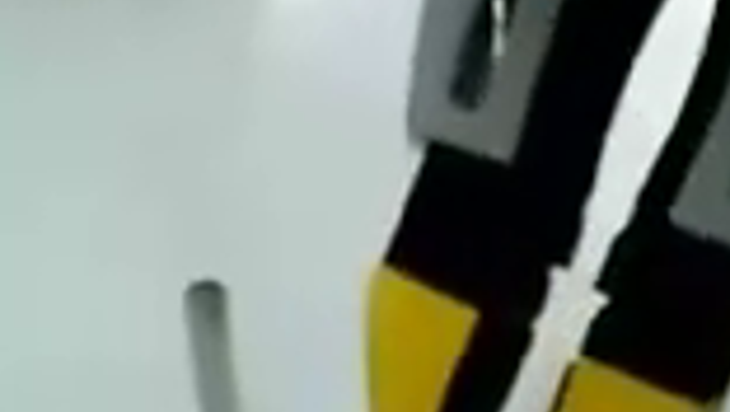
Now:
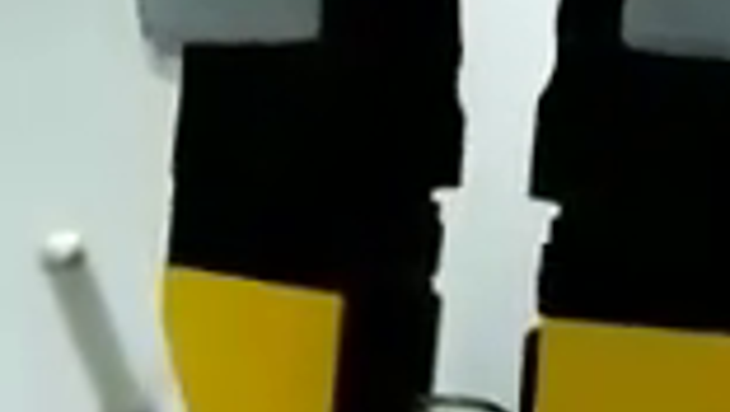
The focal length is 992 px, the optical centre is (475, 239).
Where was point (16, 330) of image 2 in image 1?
[123, 352]
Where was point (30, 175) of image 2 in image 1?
[144, 204]
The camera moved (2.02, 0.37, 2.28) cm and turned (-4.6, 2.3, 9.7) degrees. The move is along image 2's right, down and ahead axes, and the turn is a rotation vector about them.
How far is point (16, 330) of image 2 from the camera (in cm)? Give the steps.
Same point in image 1: (123, 352)
Lens distortion: too large to triangulate
Estimated depth: about 28.0 cm
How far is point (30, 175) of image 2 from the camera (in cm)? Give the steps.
Same point in image 1: (144, 204)
Lens distortion: too large to triangulate
Estimated depth: about 35.9 cm
